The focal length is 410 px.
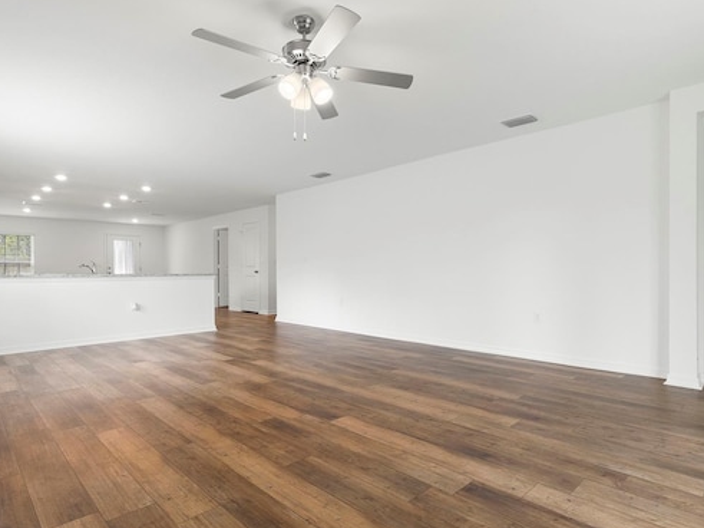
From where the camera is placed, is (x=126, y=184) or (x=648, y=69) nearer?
(x=648, y=69)

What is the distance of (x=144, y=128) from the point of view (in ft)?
14.0

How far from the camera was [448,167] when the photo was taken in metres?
5.31

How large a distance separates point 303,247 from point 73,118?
163 inches

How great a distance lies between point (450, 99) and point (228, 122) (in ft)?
7.15

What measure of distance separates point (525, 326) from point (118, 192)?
24.2 feet

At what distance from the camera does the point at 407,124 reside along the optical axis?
4.25 metres

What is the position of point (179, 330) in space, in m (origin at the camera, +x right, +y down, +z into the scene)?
(-2.77, 1.08, 6.51)

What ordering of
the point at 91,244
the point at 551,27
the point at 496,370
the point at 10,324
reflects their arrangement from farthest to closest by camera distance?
the point at 91,244 > the point at 10,324 > the point at 496,370 > the point at 551,27

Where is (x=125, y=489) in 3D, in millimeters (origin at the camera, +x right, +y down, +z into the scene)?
(-1032, 1030, 1816)

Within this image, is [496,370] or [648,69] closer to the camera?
[648,69]

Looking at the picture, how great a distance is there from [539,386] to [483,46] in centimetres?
267

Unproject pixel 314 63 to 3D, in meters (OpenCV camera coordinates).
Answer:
(-0.23, -1.24, 2.56)

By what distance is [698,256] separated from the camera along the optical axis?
340 cm

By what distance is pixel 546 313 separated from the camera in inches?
172

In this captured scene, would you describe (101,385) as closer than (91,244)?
Yes

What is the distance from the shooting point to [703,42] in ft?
8.98

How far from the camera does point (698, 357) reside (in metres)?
3.41

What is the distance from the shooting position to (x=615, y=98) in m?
3.62

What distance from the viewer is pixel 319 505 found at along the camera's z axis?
170cm

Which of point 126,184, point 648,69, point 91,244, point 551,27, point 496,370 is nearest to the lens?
point 551,27

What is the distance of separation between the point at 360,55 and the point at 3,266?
1172 cm

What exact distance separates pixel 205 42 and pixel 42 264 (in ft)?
35.7
